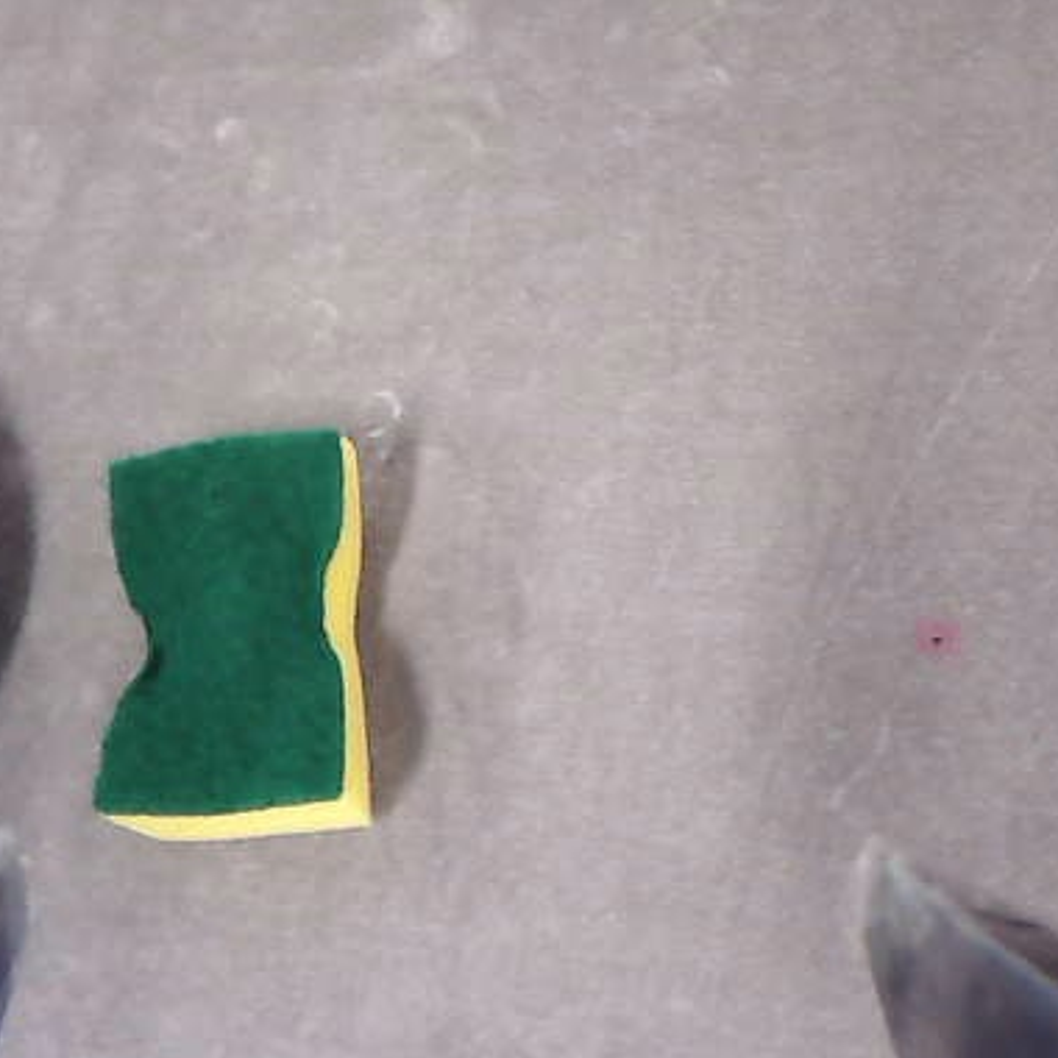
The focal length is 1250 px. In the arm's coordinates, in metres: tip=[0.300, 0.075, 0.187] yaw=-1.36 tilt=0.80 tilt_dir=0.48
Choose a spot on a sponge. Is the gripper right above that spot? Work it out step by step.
Sponge: at (238, 728)
Going straight down, the gripper lands at: (637, 1029)
Offset right in the picture ≈ -0.089 m
Offset up in the picture ≈ 0.067 m
Picture right, in the arm's axes = (cos(yaw), sin(yaw)) = (cos(-1.36), sin(-1.36)) = (0.209, -0.978)
Picture up, in the arm's axes = (-sin(yaw), cos(yaw)) = (0.978, 0.209)
Move = offset right × picture right + offset up × picture up = -0.089 × (0.209, -0.978) + 0.067 × (0.978, 0.209) = (0.047, 0.101) m
Target = tip + move = (0.300, 0.075) + (0.047, 0.101) = (0.347, 0.176) m
Length of the move = √(0.047² + 0.101²) = 0.111 m
Lined up (within 0.02 m)? 0.111 ≥ 0.02, so no
